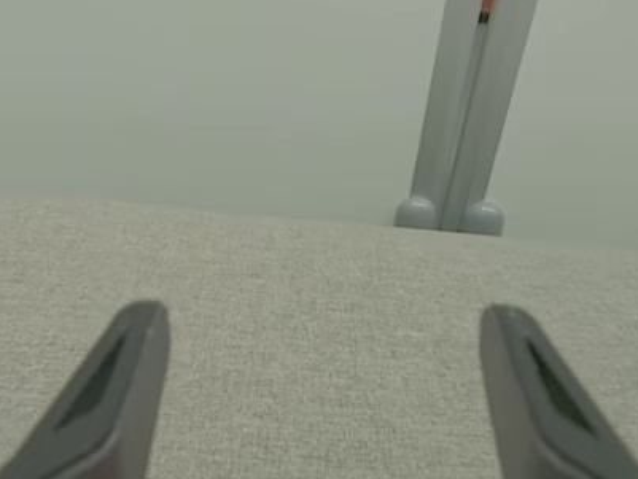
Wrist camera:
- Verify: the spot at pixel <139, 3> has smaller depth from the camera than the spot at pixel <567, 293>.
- No
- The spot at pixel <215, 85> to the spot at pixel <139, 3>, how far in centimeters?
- 9.4 centimeters
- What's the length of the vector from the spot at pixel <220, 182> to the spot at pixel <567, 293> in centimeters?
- 44.1 centimeters
